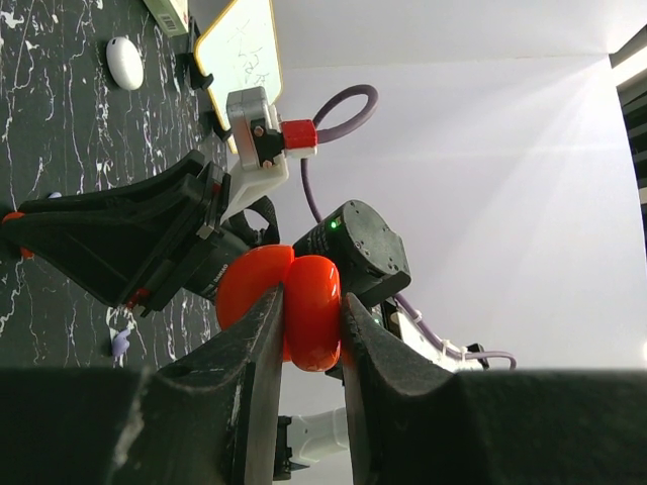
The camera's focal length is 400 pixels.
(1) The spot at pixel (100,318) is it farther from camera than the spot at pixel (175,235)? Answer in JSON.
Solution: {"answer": true}
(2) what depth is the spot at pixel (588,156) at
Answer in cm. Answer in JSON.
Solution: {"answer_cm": 92.9}
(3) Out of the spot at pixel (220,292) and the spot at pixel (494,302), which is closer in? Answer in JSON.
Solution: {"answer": "spot at pixel (220,292)"}
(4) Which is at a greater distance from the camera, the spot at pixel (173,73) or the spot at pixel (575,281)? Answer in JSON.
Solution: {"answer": "spot at pixel (575,281)"}
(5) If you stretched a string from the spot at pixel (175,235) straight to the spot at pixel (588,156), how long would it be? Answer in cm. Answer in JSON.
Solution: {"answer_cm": 103.0}
